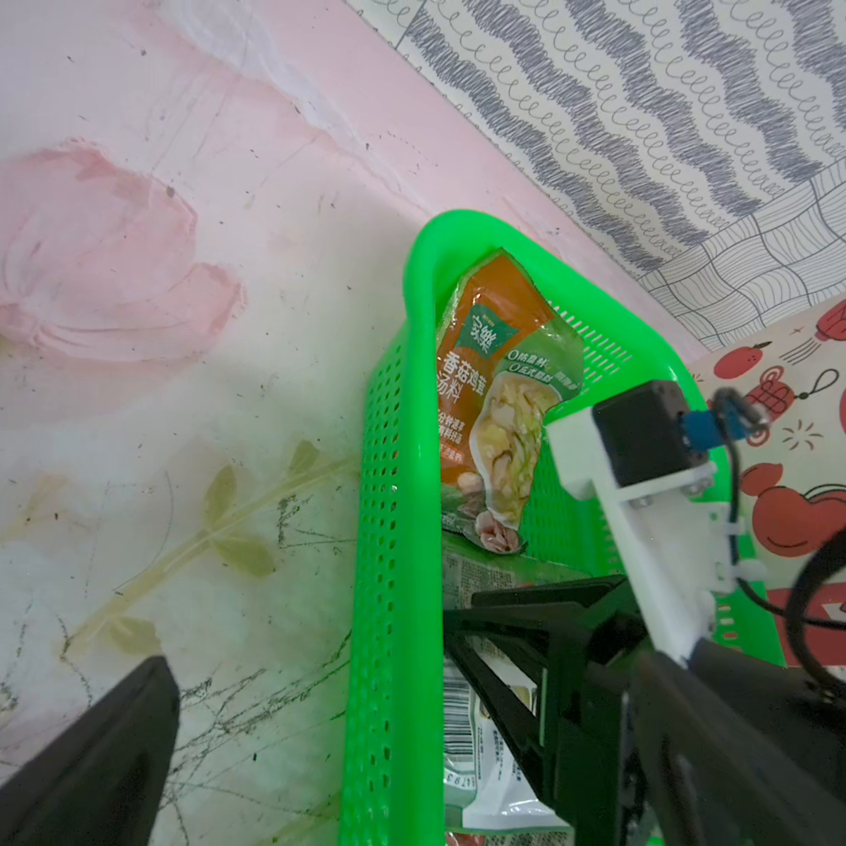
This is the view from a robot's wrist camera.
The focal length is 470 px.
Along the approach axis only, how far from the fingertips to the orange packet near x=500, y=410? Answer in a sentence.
Ignoring sideways offset, the orange packet near x=500, y=410 is ahead of the fingertips along the gripper's pointing direction by 199 mm.
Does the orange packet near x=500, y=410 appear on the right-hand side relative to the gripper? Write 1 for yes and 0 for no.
1
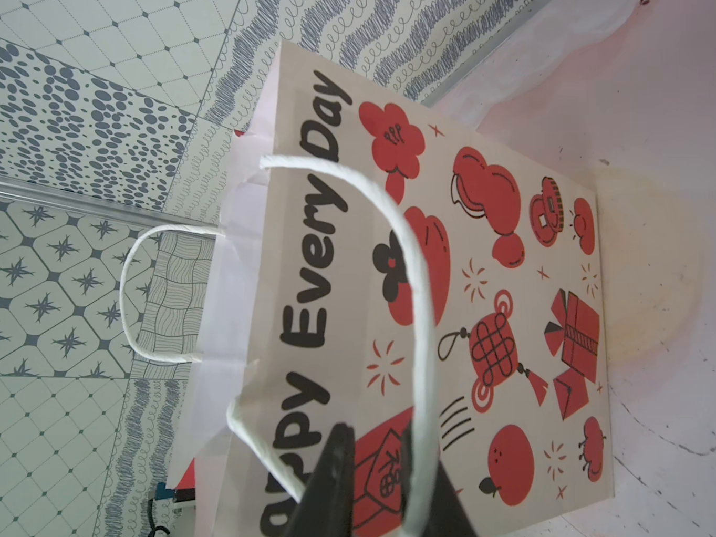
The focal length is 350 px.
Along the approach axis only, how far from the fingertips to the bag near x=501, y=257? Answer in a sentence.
Ignoring sideways offset, the bag near x=501, y=257 is ahead of the fingertips along the gripper's pointing direction by 119 mm.
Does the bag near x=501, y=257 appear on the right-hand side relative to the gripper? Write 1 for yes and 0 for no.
1
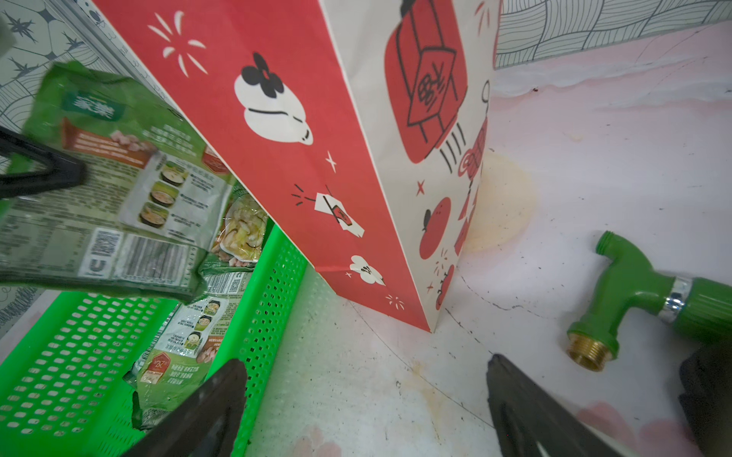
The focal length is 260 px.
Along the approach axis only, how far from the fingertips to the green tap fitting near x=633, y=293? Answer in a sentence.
Ignoring sideways offset, the green tap fitting near x=633, y=293 is ahead of the fingertips along the gripper's pointing direction by 80 mm.
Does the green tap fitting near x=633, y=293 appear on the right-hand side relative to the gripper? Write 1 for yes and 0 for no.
1
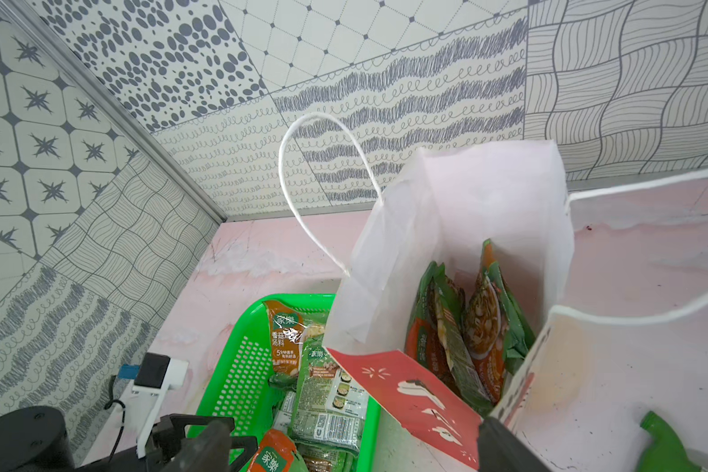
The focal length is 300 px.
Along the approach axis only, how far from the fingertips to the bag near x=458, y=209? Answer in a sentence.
Ignoring sideways offset, the bag near x=458, y=209 is ahead of the fingertips along the gripper's pointing direction by 258 mm.
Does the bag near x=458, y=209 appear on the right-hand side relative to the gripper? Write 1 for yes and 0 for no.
1
